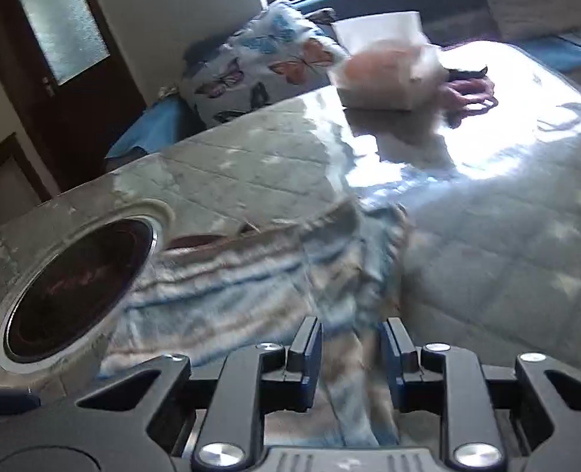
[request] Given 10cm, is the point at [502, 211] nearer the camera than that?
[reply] no
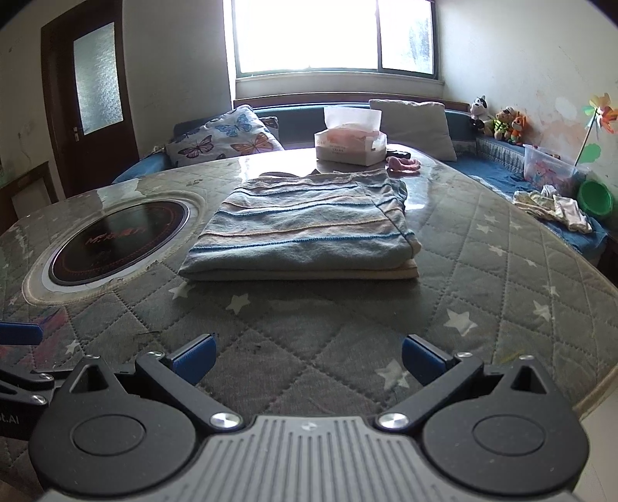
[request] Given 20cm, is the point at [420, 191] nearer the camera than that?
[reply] no
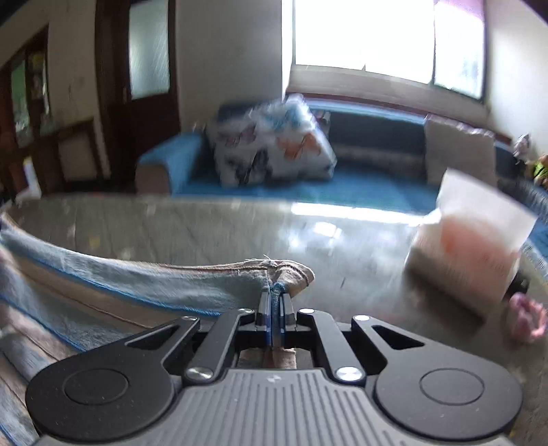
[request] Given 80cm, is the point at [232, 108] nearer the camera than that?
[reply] no
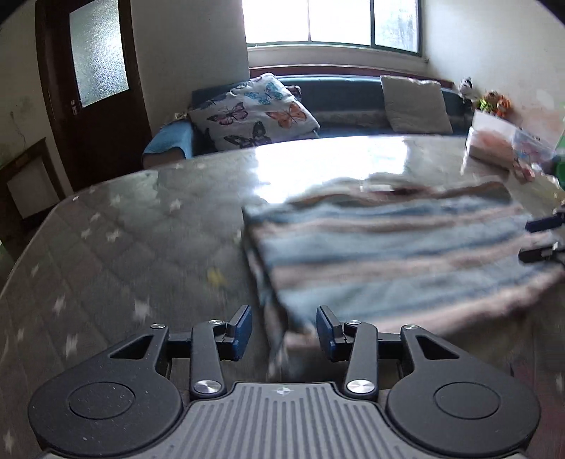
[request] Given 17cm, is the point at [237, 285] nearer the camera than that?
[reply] no
